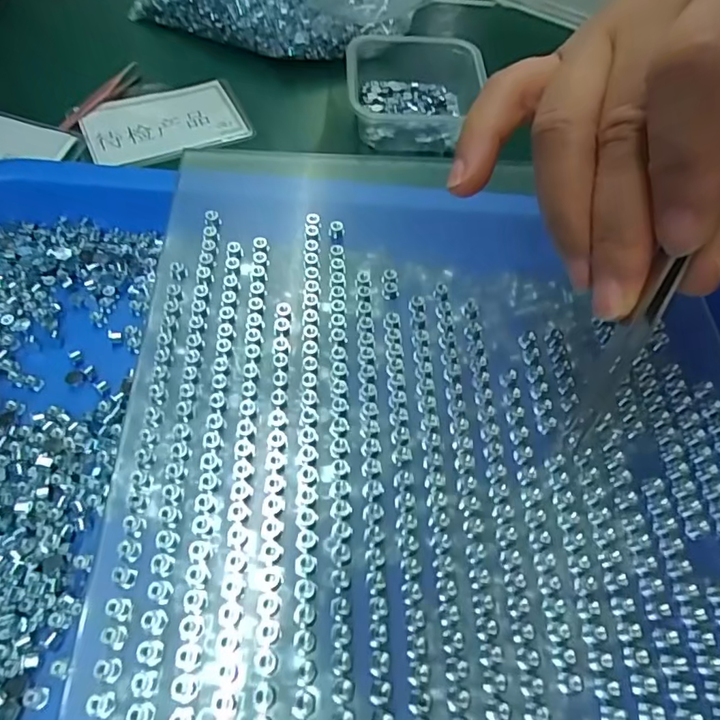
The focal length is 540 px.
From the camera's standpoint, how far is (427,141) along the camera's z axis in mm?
318

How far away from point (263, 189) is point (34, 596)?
0.183m

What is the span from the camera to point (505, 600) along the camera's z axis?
160mm

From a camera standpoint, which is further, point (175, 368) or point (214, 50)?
point (214, 50)

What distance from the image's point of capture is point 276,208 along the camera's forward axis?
249 millimetres

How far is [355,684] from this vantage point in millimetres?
147

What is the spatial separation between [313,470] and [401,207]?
13.4cm

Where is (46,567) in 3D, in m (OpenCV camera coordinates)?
(-0.108, 0.071, 0.186)

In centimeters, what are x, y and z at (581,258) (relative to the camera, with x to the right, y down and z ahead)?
(6.3, -2.9, 15.4)

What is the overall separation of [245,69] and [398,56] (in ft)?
0.338

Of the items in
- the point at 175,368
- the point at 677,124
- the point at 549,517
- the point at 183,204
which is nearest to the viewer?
the point at 677,124

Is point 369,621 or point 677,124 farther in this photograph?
point 369,621

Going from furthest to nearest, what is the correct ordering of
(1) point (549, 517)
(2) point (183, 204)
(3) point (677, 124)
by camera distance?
1. (2) point (183, 204)
2. (1) point (549, 517)
3. (3) point (677, 124)

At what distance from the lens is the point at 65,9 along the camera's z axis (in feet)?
1.257

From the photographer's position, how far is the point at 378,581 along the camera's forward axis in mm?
160

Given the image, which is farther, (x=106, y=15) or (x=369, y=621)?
(x=106, y=15)

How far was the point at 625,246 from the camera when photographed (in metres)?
0.140

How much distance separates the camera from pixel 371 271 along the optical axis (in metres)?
0.258

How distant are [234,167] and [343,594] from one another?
19.0cm

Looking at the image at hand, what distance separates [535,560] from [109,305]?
0.205 metres

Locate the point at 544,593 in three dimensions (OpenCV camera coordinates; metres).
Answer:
(0.055, 0.070, 0.162)

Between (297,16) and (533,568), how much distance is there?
34.2 centimetres

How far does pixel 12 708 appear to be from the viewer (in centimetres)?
16.5
